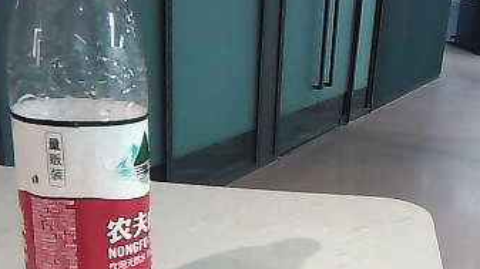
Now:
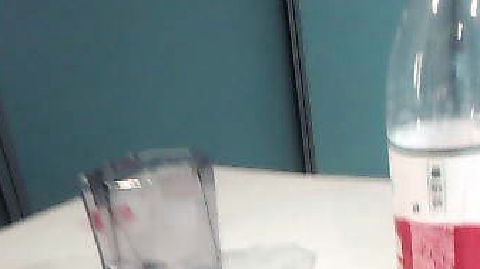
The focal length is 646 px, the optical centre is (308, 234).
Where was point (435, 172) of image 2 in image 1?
[53, 145]
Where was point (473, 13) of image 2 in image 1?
out of view
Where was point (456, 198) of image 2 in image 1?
[76, 172]
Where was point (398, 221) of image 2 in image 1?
[21, 194]
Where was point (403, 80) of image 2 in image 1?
[23, 48]
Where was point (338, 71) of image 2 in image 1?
hidden
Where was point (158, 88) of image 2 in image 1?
out of view
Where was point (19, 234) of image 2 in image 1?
out of view
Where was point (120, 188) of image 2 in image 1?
out of view
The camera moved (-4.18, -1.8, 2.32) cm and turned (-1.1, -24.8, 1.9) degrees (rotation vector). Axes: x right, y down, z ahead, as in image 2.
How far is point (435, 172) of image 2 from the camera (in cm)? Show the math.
Same point in image 1: (53, 145)
Lens distortion: small
With the camera's turn undone = (53, 145) rotated by (1.1, 24.8, -1.9) degrees = (342, 142)
Parallax in x = 342 - 435 = -93 px
Pixels from centre = 342 - 308 = 34 px
Depth = (focal length * move right - pixels from centre * move ahead) / parallax = (646 * (-4.18) - 34 * 2.32) / (-93) = (-2700.28 - 78.88) / (-93) = -2779.16 / (-93) = 29.9 cm
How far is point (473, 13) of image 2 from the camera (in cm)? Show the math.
Same point in image 1: out of view, so can't triangulate
Estimated depth ~ 29.0 cm
